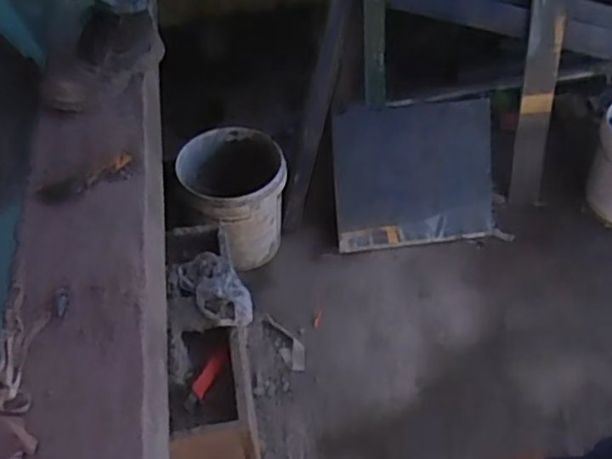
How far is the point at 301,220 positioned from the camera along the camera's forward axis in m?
1.944

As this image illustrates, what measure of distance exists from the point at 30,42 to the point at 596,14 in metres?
1.577

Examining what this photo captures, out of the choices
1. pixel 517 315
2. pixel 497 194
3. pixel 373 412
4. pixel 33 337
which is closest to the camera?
pixel 33 337

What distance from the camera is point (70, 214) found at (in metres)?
1.047

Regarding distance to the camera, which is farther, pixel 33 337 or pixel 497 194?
pixel 497 194

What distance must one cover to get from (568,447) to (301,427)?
61.6cm

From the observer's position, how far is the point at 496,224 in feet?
6.572

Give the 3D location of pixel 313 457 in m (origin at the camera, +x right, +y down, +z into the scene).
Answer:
(0.017, 0.531, 1.525)

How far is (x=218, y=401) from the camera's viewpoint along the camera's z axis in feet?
4.087

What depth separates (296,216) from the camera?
76.26 inches

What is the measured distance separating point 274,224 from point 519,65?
146.9 centimetres

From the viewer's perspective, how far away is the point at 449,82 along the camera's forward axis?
8.880ft

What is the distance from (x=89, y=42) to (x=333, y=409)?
3.279 feet

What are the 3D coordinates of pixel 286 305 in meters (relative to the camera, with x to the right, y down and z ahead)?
(-0.053, 0.209, 1.801)

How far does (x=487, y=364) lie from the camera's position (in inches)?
66.51

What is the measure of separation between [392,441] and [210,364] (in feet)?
1.771

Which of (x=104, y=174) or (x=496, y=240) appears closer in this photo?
(x=104, y=174)

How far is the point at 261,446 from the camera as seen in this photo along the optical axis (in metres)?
1.509

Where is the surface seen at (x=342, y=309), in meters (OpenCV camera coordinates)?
(0.102, 0.221, 1.805)

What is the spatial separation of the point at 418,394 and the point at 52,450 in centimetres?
105.7

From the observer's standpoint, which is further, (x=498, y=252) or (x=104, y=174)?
(x=498, y=252)

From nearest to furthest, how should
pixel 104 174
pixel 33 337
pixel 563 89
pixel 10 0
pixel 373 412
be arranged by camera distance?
pixel 33 337 < pixel 104 174 < pixel 10 0 < pixel 373 412 < pixel 563 89

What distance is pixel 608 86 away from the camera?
245.9cm
